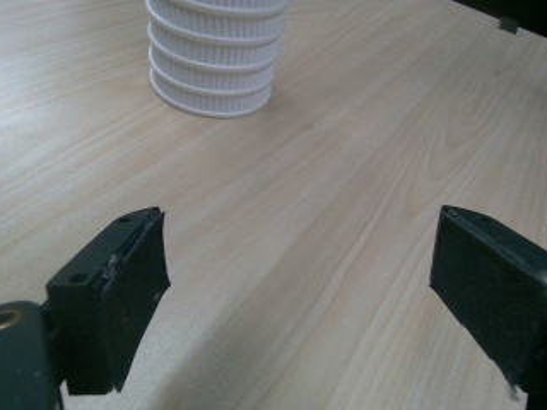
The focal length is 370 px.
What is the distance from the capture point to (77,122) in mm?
196

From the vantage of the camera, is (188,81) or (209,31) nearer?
(209,31)

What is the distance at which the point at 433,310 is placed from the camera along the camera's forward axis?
0.163 metres

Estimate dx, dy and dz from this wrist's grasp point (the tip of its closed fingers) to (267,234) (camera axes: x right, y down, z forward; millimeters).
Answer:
(-9, 6, 58)

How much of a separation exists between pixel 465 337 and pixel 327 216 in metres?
0.079

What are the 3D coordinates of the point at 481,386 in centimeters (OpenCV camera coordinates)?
(8.0, 7.0, 14.4)

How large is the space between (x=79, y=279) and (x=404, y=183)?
18.8 cm

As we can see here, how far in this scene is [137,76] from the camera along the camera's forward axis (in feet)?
0.768

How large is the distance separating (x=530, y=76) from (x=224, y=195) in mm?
346

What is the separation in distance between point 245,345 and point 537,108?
1.057 ft

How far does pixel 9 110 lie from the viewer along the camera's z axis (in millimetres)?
191

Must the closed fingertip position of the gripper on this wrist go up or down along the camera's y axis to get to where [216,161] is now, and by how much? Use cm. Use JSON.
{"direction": "up", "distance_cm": 3.1}

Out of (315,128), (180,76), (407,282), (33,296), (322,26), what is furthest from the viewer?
(322,26)

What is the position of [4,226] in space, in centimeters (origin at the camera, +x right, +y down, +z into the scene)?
(-11.0, 0.9, 14.8)

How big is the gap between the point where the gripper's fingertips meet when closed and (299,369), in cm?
5.7

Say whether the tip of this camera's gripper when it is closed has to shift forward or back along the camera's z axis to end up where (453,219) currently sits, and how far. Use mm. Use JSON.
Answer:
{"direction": "back", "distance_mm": 25}

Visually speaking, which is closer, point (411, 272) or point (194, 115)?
point (411, 272)

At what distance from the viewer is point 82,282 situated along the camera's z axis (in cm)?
6.3

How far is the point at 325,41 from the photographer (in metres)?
0.322

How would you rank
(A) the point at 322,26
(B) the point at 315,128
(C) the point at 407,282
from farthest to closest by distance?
(A) the point at 322,26
(B) the point at 315,128
(C) the point at 407,282

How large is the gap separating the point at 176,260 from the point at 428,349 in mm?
108

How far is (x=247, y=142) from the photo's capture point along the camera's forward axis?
0.212 metres

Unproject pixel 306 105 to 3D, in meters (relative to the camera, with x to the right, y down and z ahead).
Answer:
(0.022, -0.067, 0.250)

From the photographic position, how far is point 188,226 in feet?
0.545

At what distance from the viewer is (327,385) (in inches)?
5.24

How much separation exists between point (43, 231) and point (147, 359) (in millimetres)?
71
